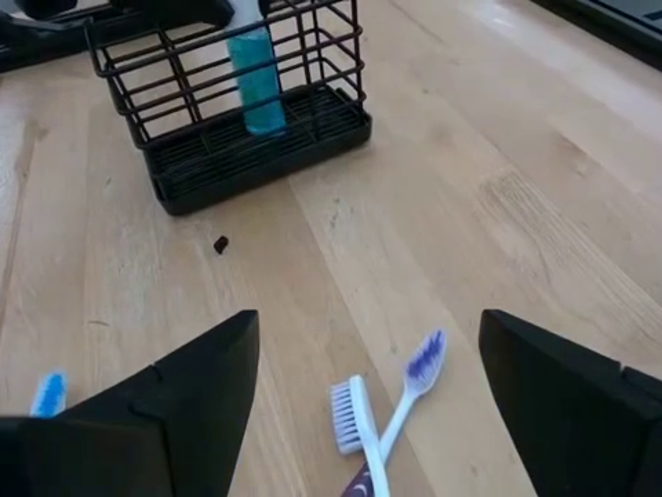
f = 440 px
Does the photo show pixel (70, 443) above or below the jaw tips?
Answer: Below
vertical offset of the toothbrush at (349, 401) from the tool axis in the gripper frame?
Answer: Down: 7.6 centimetres
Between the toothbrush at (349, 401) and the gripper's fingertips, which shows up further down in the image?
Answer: The toothbrush at (349, 401)
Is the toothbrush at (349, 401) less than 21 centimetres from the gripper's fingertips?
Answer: Yes
